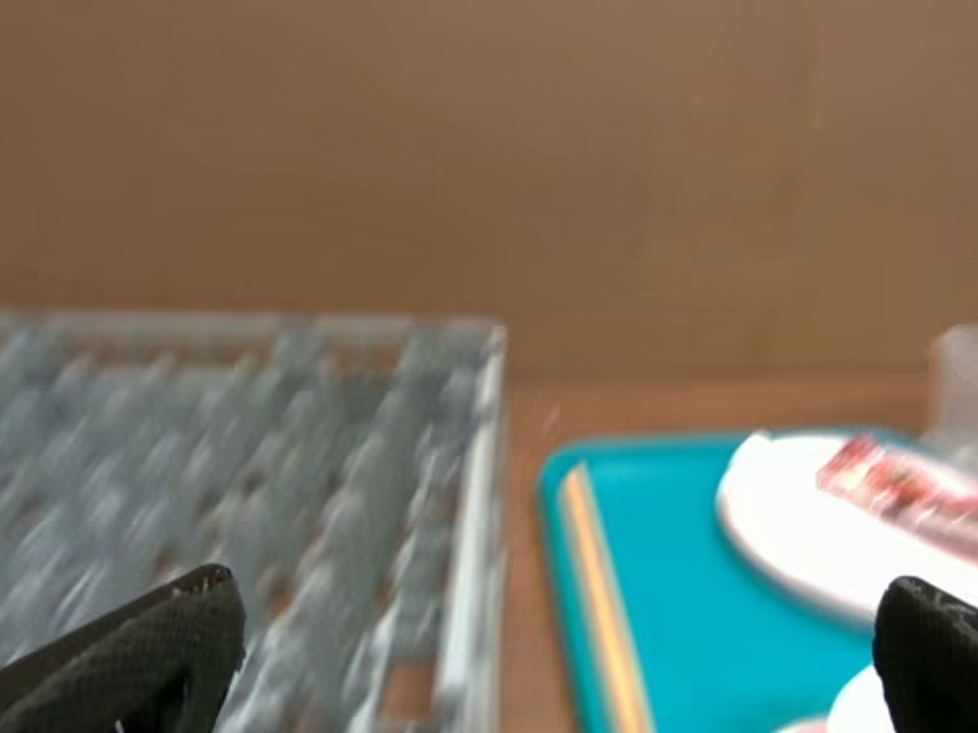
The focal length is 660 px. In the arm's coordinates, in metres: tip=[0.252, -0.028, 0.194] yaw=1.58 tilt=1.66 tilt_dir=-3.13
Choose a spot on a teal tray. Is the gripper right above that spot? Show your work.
Teal tray: pixel (726, 609)
Where the gripper would land: below the picture
Offset right in the picture: about 0.099 m
Offset up in the picture: about 0.218 m
Picture right, in the arm's axes = (cos(yaw), sin(yaw)) = (cos(1.58), sin(1.58)) = (-0.009, 1.000)
Picture up, in the arm's axes = (-sin(yaw), cos(yaw)) = (-1.000, -0.009)
Move = offset right * picture right + offset up * picture up = 0.099 * (-0.009, 1.000) + 0.218 * (-1.000, -0.009) = (-0.219, 0.097) m
Goal = tip + move = (0.252, -0.028) + (-0.219, 0.097) = (0.033, 0.069) m
Length of the move = sqrt((-0.219)^2 + 0.097^2) = 0.240 m
Lined up (within 0.02 m)? 0.240 >= 0.02, so no
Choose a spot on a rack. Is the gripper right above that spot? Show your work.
Rack: pixel (194, 489)
Where the gripper would land: below the picture
Offset right in the picture: about -0.221 m
Offset up in the picture: about 0.278 m
Picture right, in the arm's axes = (cos(yaw), sin(yaw)) = (cos(1.58), sin(1.58)) = (-0.009, 1.000)
Picture up, in the arm's axes = (-sin(yaw), cos(yaw)) = (-1.000, -0.009)
Move = offset right * picture right + offset up * picture up = -0.221 * (-0.009, 1.000) + 0.278 * (-1.000, -0.009) = (-0.276, -0.224) m
Goal = tip + move = (0.252, -0.028) + (-0.276, -0.224) = (-0.024, -0.252) m
Length of the move = sqrt((-0.276)^2 + (-0.224)^2) = 0.355 m
Lined up (within 0.02 m)? 0.355 >= 0.02, so no
